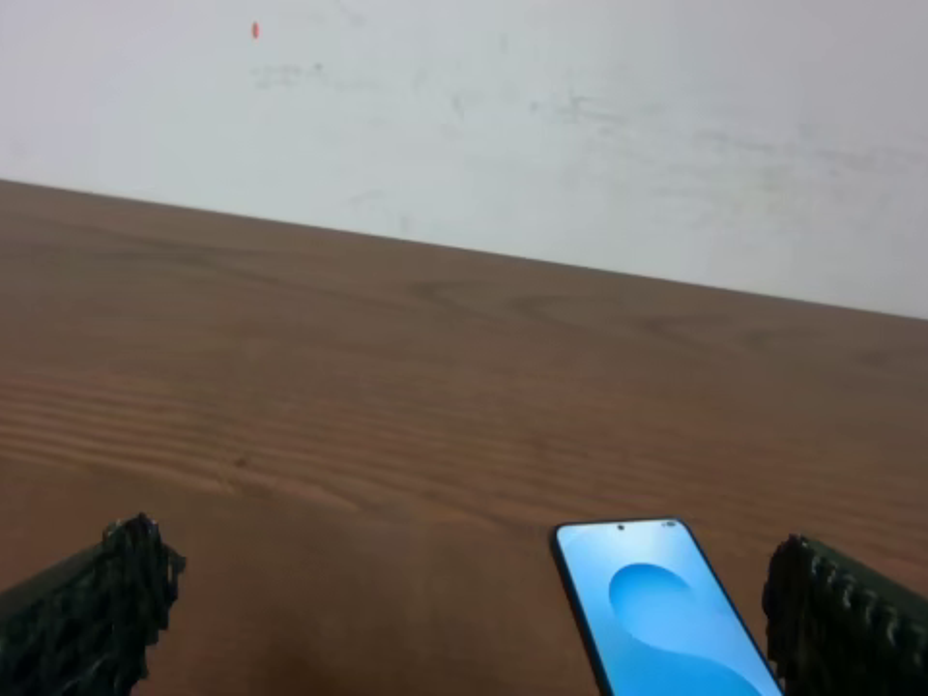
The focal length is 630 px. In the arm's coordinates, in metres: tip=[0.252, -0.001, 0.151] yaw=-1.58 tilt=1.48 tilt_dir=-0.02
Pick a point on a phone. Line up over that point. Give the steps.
Phone: at (667, 638)
Where the gripper would land: below the picture
Error right in the picture ≈ 0.110 m
Error up in the picture ≈ 0.103 m
Picture right, in the arm's axes = (cos(yaw), sin(yaw)) = (cos(-1.58), sin(-1.58)) = (-0.009, -1.000)
Picture up, in the arm's axes = (-sin(yaw), cos(yaw)) = (1.000, -0.009)
Move = error right × picture right + error up × picture up = 0.110 × (-0.009, -1.000) + 0.103 × (1.000, -0.009) = (0.102, -0.111) m
Goal = tip + move = (0.252, -0.001) + (0.102, -0.111) = (0.354, -0.112) m
Distance to move = √(0.102² + (-0.111)²) = 0.151 m
Lined up before moving (within 0.02 m)? 0.151 ≥ 0.02, so no
